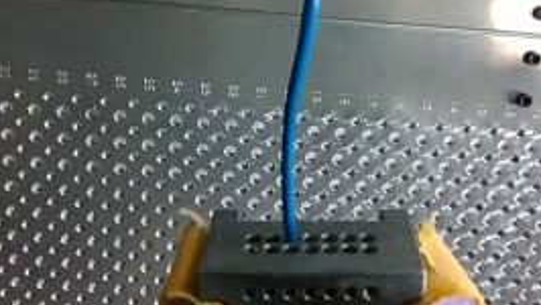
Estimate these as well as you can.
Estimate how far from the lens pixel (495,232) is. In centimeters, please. 46.4
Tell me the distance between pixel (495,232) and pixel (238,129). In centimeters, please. 21.2
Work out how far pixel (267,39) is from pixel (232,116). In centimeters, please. 6.1
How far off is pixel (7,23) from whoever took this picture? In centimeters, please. 43.1
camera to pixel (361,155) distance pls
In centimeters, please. 44.9
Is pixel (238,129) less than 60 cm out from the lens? yes
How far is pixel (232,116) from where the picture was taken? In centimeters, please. 44.5
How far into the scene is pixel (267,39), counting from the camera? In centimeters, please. 42.7
